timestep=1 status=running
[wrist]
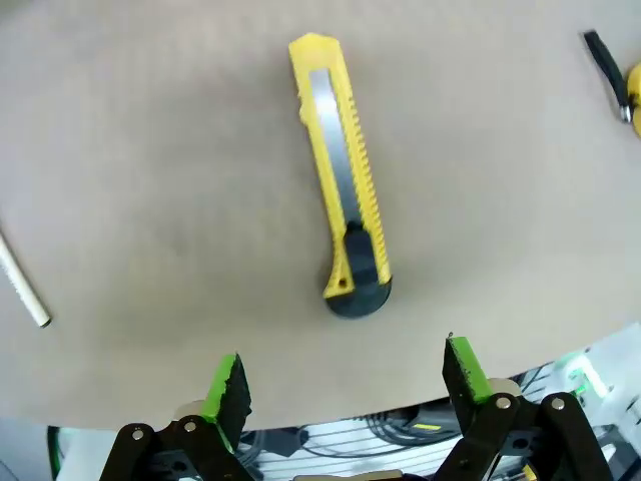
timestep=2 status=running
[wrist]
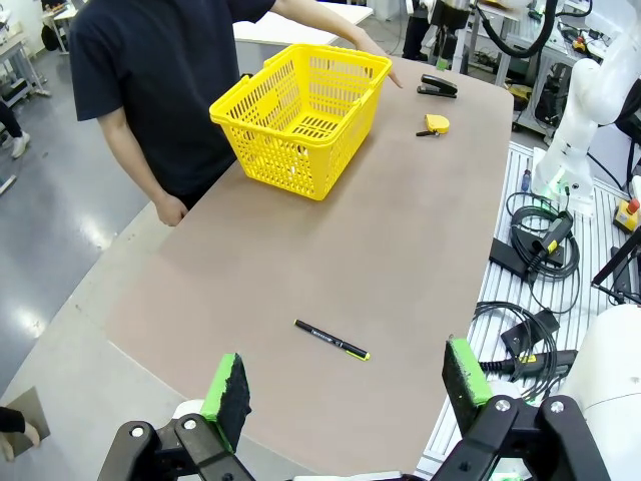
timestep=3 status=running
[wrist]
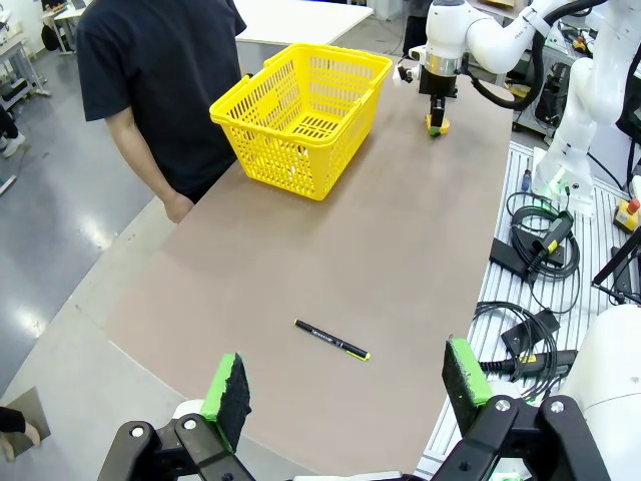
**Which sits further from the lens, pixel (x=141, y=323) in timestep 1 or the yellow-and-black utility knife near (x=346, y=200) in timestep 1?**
The farther one is pixel (x=141, y=323) in timestep 1.

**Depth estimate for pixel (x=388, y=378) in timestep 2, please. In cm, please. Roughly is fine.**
The depth is 53 centimetres.

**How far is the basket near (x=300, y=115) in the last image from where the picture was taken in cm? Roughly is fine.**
The basket near (x=300, y=115) in the last image sits about 90 centimetres away.

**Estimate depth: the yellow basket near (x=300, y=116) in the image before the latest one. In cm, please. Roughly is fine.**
It's roughly 90 centimetres from the lens.

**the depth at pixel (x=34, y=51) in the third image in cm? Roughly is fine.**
The camera is 395 centimetres from pixel (x=34, y=51) in the third image.

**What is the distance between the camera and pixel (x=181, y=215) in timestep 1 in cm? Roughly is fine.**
Somewhere near 18 centimetres.

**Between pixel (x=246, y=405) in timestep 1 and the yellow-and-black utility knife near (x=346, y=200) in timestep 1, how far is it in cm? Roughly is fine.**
approx 10 centimetres

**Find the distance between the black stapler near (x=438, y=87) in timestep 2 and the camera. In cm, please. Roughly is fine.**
That's 97 centimetres.

